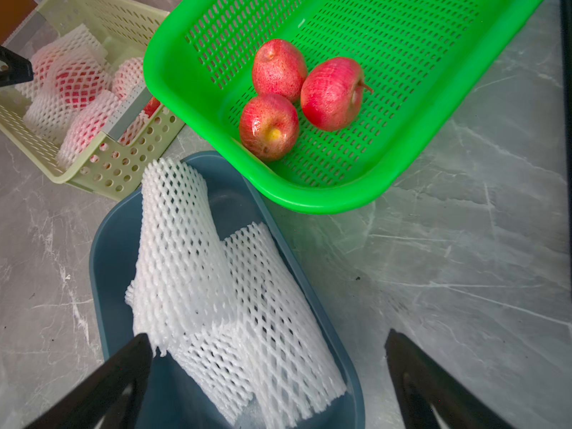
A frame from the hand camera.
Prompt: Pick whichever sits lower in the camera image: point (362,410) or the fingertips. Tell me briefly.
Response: Point (362,410) is lower in the camera image.

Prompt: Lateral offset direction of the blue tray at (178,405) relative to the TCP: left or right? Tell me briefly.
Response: Looks like left.

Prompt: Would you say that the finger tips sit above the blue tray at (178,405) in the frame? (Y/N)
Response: Y.

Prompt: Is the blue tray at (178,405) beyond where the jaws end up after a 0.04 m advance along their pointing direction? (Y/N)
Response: Y

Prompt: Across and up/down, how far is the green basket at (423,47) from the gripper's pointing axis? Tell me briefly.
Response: Go 0.172 m to the right and 0.120 m up.

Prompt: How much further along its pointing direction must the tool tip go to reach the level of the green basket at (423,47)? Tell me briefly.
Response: 0.258 m ahead.

